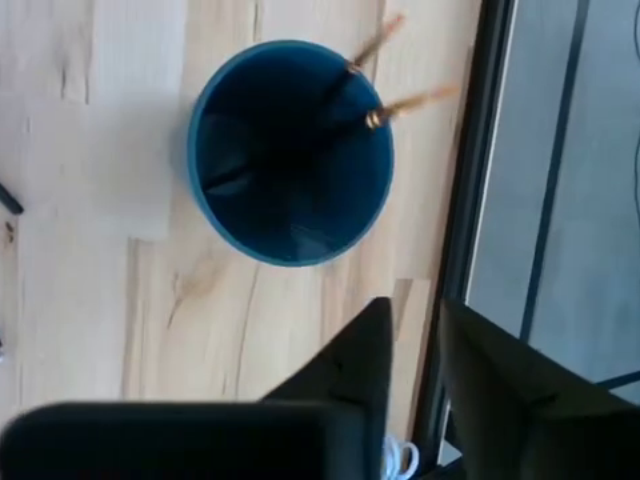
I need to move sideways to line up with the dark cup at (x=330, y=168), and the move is 0.03m to the left.
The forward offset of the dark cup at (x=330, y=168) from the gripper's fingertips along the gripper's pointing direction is 0.12m.
